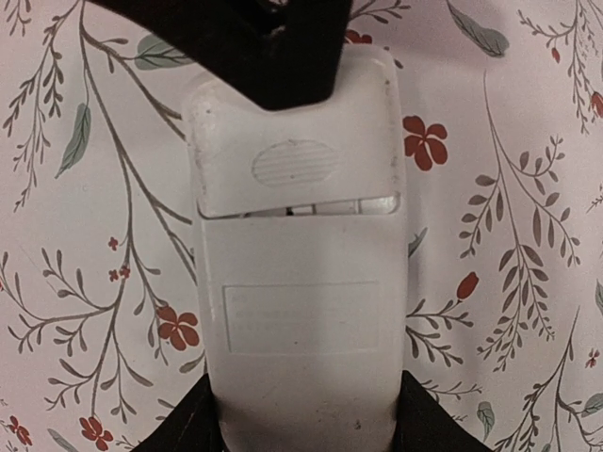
quick check: the spot at pixel (69, 410) or the spot at pixel (415, 431) closer to cam? -> It's the spot at pixel (415, 431).
